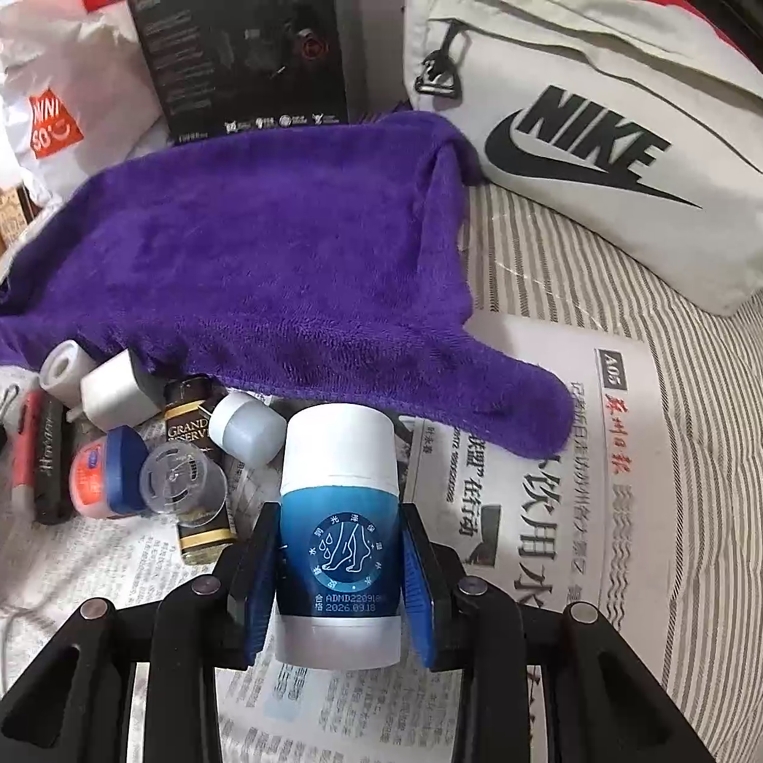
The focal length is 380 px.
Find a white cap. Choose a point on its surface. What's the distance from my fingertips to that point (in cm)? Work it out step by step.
Where the fingertips would meet: pixel (343, 522), depth ≈ 12.9 cm
White cap: pixel (337, 444), depth ≈ 10.3 cm
Forward = object depth − fingertip depth = 10.3 − 12.9 = -2.6 cm
Right of the fingertips ≈ -0.2 cm
Down from the fingertips ≈ -2.9 cm
Total distance = √(forward² + right² + down²) = √((-2.6)² + (-0.2)² + (-2.9)²) = 3.9 cm
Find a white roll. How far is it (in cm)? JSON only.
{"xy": [67, 364], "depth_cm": 15.0}
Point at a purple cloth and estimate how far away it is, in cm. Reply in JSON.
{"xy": [272, 261], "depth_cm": 19.3}
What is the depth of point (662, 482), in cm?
11.3
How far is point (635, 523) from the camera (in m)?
0.110
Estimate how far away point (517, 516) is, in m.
0.122
